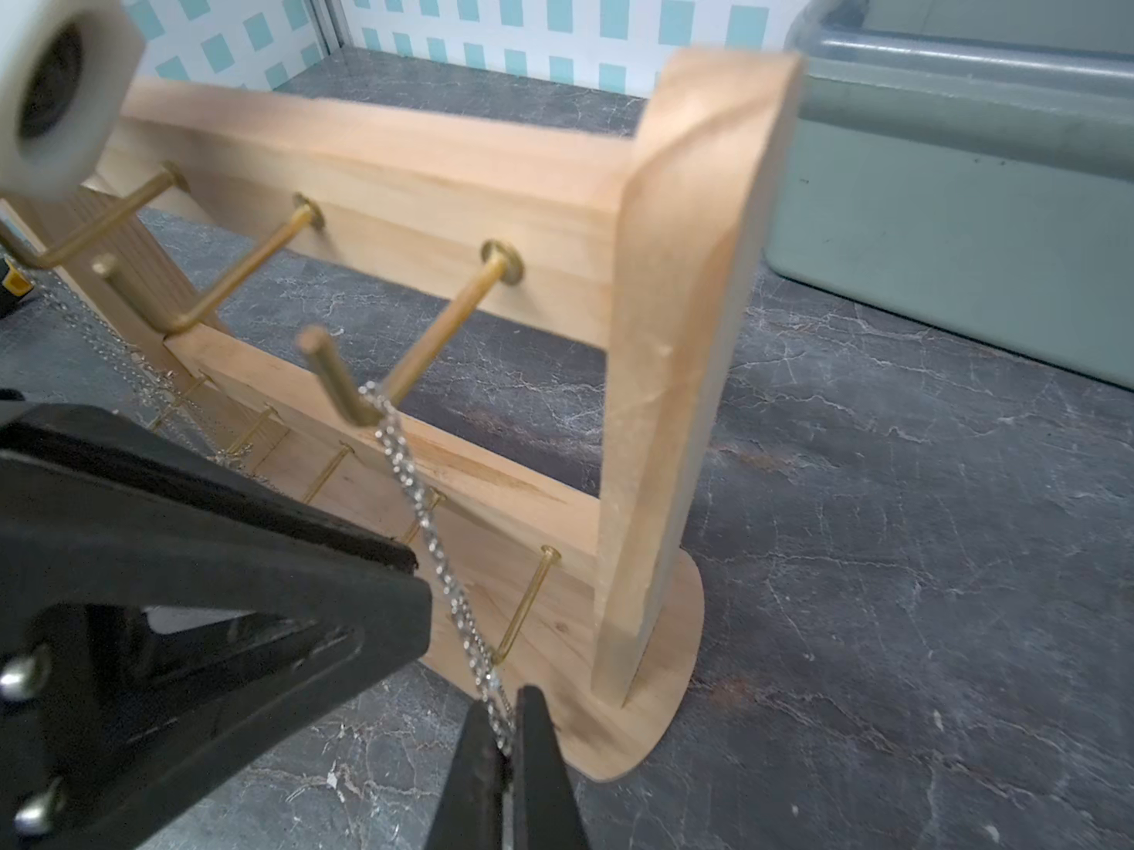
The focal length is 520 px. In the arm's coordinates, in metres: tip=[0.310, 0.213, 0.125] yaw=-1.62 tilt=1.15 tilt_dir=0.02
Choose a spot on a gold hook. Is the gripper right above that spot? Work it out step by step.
Gold hook: at (332, 376)
Spot straight below the gripper: (551, 817)
Error right in the picture ≈ -0.006 m
Error up in the picture ≈ 0.016 m
Picture right, in the arm's axes = (cos(yaw), sin(yaw)) = (cos(-1.62), sin(-1.62)) = (-0.049, -0.999)
Picture up, in the arm's axes = (-sin(yaw), cos(yaw)) = (0.999, -0.049)
Move = error right * picture right + error up * picture up = -0.006 * (-0.049, -0.999) + 0.016 * (0.999, -0.049) = (0.016, 0.005) m
Target = tip + move = (0.310, 0.213) + (0.016, 0.005) = (0.326, 0.218) m
Distance to move = sqrt(0.016^2 + 0.005^2) = 0.017 m
Lined up (within 0.02 m)? 0.017 < 0.02, so yes
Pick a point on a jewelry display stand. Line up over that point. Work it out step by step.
Jewelry display stand: at (678, 362)
Spot straight below the gripper: (551, 817)
Error right in the picture ≈ 0.030 m
Error up in the picture ≈ 0.025 m
Picture right, in the arm's axes = (cos(yaw), sin(yaw)) = (cos(-1.62), sin(-1.62)) = (-0.049, -0.999)
Picture up, in the arm's axes = (-sin(yaw), cos(yaw)) = (0.999, -0.049)
Move = error right * picture right + error up * picture up = 0.030 * (-0.049, -0.999) + 0.025 * (0.999, -0.049) = (0.024, -0.031) m
Target = tip + move = (0.310, 0.213) + (0.024, -0.031) = (0.334, 0.182) m
Distance to move = sqrt(0.024^2 + (-0.031)^2) = 0.039 m
Already lined up (within 0.02 m)? 0.039 >= 0.02, so no
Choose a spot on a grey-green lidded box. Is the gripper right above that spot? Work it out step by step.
Grey-green lidded box: at (1015, 241)
Spot straight below the gripper: (551, 817)
Error right in the picture ≈ 0.206 m
Error up in the picture ≈ 0.177 m
Picture right, in the arm's axes = (cos(yaw), sin(yaw)) = (cos(-1.62), sin(-1.62)) = (-0.049, -0.999)
Picture up, in the arm's axes = (-sin(yaw), cos(yaw)) = (0.999, -0.049)
Move = error right * picture right + error up * picture up = 0.206 * (-0.049, -0.999) + 0.177 * (0.999, -0.049) = (0.167, -0.214) m
Target = tip + move = (0.310, 0.213) + (0.167, -0.214) = (0.477, -0.001) m
Distance to move = sqrt(0.167^2 + (-0.214)^2) = 0.271 m
Lined up (within 0.02 m)? 0.271 >= 0.02, so no
